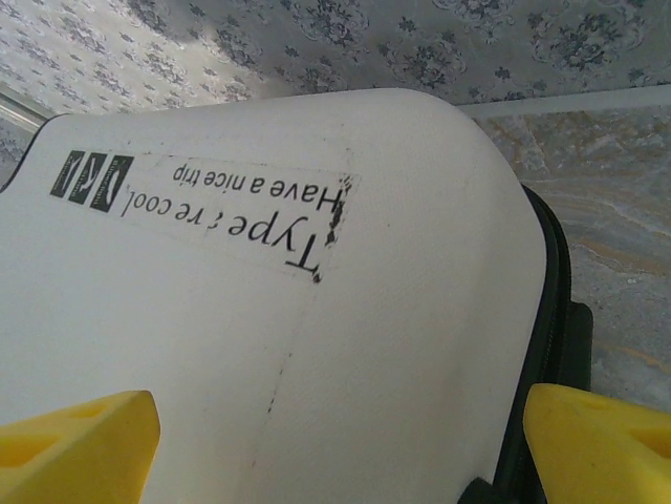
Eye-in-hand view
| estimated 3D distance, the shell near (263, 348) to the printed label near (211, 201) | 6.0 centimeters |
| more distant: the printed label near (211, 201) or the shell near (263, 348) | The printed label |
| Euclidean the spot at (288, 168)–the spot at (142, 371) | 7.9 centimeters |
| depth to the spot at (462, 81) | 34.5 centimeters |
